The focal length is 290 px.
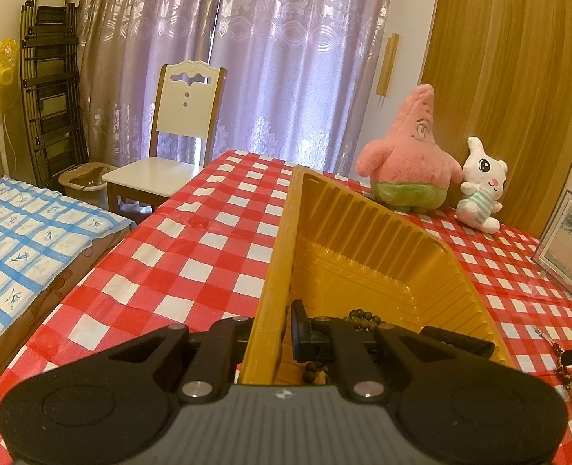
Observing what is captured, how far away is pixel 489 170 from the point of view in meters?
0.478

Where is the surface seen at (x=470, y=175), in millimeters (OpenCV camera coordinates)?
(372, -114, 499)

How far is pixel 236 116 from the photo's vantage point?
1395 millimetres

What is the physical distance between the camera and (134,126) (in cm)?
147.5

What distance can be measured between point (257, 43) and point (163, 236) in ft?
4.267

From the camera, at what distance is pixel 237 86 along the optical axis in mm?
1328

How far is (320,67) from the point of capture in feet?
4.090

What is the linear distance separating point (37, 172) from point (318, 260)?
1846 millimetres

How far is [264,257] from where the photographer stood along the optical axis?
31.9 cm

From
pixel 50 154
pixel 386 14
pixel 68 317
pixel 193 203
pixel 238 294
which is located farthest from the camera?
pixel 50 154

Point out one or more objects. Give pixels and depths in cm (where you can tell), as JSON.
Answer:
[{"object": "dark bead bracelet", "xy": [364, 318]}, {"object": "bed", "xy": [28, 228]}, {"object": "gold plastic tray", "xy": [373, 236], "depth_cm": 31.4}, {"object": "white chair", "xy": [185, 119], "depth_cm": 134.4}]

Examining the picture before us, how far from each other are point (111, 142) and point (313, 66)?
1.310 m

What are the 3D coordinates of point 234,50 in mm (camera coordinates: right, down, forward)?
(-256, -907, 1245)

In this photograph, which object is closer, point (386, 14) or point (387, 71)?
point (387, 71)

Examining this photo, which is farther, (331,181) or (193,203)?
(193,203)

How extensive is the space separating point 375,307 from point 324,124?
1.262 m

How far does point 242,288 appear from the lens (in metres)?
0.270

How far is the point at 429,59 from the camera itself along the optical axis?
46.8 cm
